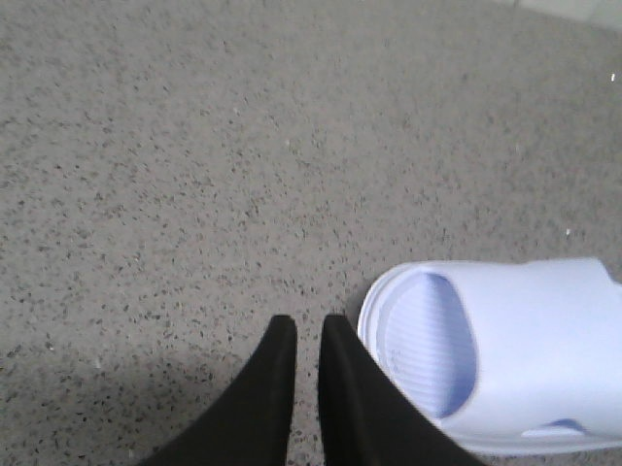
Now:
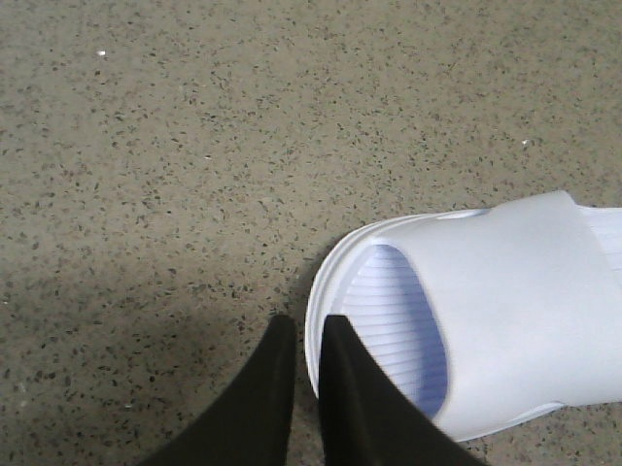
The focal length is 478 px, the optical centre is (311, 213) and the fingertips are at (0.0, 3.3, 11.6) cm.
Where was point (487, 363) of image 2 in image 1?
[508, 376]
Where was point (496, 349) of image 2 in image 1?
[518, 366]
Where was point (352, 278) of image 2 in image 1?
[401, 292]
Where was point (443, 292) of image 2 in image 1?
[479, 313]
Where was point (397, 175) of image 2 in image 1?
[450, 234]
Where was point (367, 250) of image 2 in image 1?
[418, 276]
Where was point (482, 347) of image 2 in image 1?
[506, 362]
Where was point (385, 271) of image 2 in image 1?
[431, 294]
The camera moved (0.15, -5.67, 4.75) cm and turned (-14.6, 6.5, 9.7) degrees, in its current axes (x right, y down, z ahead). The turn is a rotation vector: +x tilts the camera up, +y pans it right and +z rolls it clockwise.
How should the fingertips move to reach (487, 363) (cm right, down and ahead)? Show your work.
In image 1: (508, 376)
Lens distortion: small
With the camera's turn undone = (508, 376) rotated by (14.6, -6.5, -9.7) degrees = (453, 217)
Disparity in y = 217 - 363 = -146 px
Pixels from centre = 217 - 213 = 4 px
Depth = (focal length × move down - pixels from centre × move ahead) / disparity = (478 × (-5.67) - 4 × 4.75) / (-146) = (-2710.26 - 19) / (-146) = -2729.26 / (-146) = 18.7 cm
Right of the camera = (x - centre x) × depth / focal length = (487 - 311) × 18.7 / 478 = 6.9 cm
Down from the camera = (y - centre y) × depth / focal length = (363 - 213) × 18.7 / 478 = 5.9 cm
Offset = (right, down, depth) - fingertips = (6.9, 5.9, 18.7) - (0.0, 3.3, 11.6) = (6.9, 2.6, 7.1) cm
If I closed now, would that point be between the fingertips? no
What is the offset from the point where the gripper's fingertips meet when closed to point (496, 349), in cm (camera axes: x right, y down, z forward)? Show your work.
In image 1: (518, 366)
Lens distortion: small
With the camera's turn undone = (518, 366) rotated by (14.6, -6.5, -9.7) degrees = (461, 207)
Disparity in y = 207 - 349 = -142 px
Pixels from centre = 207 - 213 = -6 px
Depth = (focal length × move down - pixels from centre × move ahead) / disparity = (478 × (-5.67) - (-6) × 4.75) / (-142) = (-2710.26 - (-28.5)) / (-142) = -2681.76 / (-142) = 18.9 cm
Right of the camera = (x - centre x) × depth / focal length = (496 - 311) × 18.9 / 478 = 7.3 cm
Down from the camera = (y - centre y) × depth / focal length = (349 - 213) × 18.9 / 478 = 5.4 cm
Offset = (right, down, depth) - fingertips = (7.3, 5.4, 18.9) - (0.0, 3.3, 11.6) = (7.3, 2.1, 7.3) cm
If I closed now, would that point be between the fingertips? no
